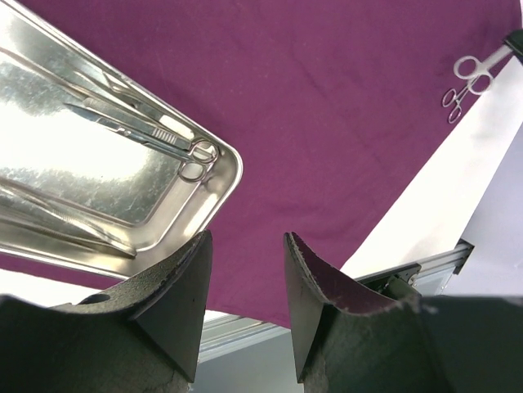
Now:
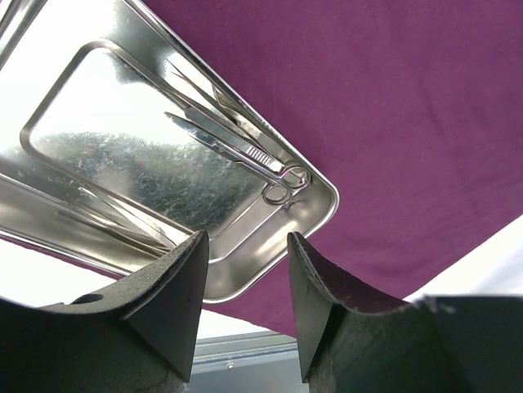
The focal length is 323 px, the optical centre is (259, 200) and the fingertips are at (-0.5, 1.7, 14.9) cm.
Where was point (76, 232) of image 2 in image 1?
[2, 231]
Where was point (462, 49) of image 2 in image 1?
[318, 22]
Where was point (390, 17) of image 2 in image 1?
[247, 1]
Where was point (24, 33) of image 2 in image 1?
out of view
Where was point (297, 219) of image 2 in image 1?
[215, 192]
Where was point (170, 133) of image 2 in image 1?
[74, 124]
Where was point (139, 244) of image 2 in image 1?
[71, 238]
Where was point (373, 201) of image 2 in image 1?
[284, 167]
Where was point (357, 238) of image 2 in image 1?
[281, 206]
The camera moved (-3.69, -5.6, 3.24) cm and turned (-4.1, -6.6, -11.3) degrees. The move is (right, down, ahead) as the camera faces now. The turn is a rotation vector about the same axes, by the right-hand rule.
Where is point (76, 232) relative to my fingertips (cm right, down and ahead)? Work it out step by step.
In image 1: (2, 231)
Lens distortion: small
With the camera's turn undone = (2, 231) rotated by (4.1, 6.6, 11.3) degrees = (59, 163)
Parallax in y = 163 - 232 = -69 px
Pixels from centre = 163 - 200 = -37 px
Depth = (focal length × move down - pixels from centre × move ahead) / parallax = (323 × (-5.6) - (-37) × 3.24) / (-69) = (-1808.8 - (-119.88)) / (-69) = -1688.92 / (-69) = 24.5 cm
Right of the camera ≈ -14.1 cm
Down from the camera ≈ 2.4 cm
Offset = (right, down, depth) - fingertips = (-14.1, 2.4, 24.5) - (-0.5, 1.7, 14.9) = (-13.6, 0.7, 9.6) cm
Between the fingers? no
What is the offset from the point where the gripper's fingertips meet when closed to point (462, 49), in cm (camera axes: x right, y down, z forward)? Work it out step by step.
In image 1: (318, 22)
Lens distortion: small
With the camera's turn undone = (318, 22) rotated by (4.1, 6.6, 11.3) degrees = (400, 4)
Parallax in x = 400 - 462 = -62 px
Pixels from centre = 400 - 259 = 141 px
Depth = (focal length × move right - pixels from centre × move ahead) / parallax = (323 × (-3.69) - 141 × 3.24) / (-62) = (-1191.87 - 456.84) / (-62) = -1648.71 / (-62) = 26.6 cm
Right of the camera ≈ 17.0 cm
Down from the camera ≈ -12.6 cm
Offset = (right, down, depth) - fingertips = (17.0, -12.6, 26.6) - (-0.5, 1.7, 14.9) = (17.5, -14.3, 11.7) cm
Between the fingers? no
